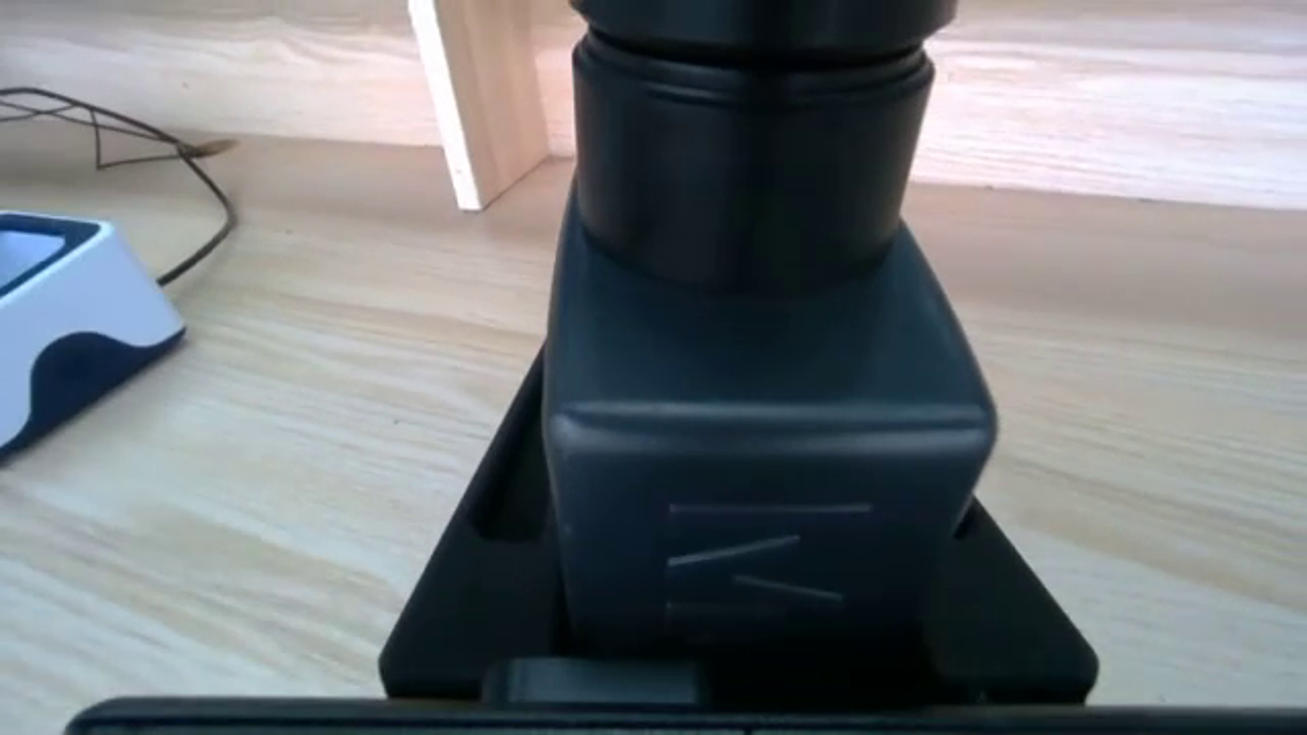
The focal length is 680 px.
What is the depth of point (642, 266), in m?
0.068
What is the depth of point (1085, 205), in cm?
38.2
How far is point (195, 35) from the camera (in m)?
0.581
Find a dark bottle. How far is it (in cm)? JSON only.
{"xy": [768, 407], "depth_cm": 5.7}
